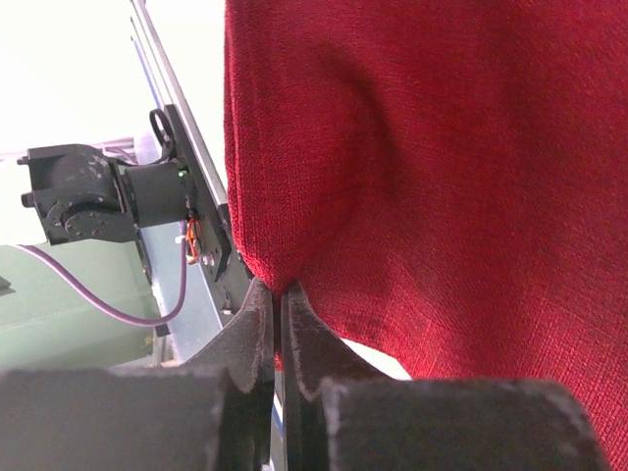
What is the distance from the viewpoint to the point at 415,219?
0.16 metres

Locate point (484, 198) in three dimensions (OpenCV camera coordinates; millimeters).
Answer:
(55, -12, 142)

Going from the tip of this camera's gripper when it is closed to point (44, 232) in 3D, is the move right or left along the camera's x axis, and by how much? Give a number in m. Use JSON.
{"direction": "left", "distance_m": 0.225}

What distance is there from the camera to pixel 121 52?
608mm

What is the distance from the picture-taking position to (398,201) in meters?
0.16

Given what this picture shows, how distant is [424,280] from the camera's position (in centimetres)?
16.2

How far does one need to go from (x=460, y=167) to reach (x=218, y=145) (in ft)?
0.85

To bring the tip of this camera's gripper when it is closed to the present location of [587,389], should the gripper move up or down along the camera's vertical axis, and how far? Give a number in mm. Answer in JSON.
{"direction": "down", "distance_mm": 27}

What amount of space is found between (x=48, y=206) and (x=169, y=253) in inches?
12.70

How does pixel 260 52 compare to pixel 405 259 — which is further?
pixel 405 259

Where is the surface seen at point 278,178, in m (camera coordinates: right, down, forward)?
(-0.011, -0.017, 0.125)

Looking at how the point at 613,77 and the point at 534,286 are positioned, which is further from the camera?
the point at 534,286

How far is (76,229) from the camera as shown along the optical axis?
1.188 ft

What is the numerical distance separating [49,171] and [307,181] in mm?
327

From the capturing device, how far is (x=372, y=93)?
14.9cm

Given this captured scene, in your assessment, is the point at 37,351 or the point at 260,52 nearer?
the point at 260,52

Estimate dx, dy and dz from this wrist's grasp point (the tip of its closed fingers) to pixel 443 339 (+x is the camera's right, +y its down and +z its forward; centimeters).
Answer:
(6.1, 2.2, 1.3)

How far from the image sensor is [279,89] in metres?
0.13

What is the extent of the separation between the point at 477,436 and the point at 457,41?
132mm

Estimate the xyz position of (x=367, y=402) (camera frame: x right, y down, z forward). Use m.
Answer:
(0.004, 0.013, 0.032)

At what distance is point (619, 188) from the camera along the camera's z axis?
0.11m

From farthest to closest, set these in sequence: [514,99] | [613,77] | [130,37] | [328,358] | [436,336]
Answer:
[130,37]
[436,336]
[514,99]
[613,77]
[328,358]

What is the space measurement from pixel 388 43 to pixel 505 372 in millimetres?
117

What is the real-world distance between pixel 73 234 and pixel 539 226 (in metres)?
0.37

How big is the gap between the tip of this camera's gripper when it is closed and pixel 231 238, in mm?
240

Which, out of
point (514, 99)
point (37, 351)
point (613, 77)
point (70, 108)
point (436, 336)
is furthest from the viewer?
point (37, 351)

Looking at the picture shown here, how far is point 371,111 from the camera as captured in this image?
5.90 inches
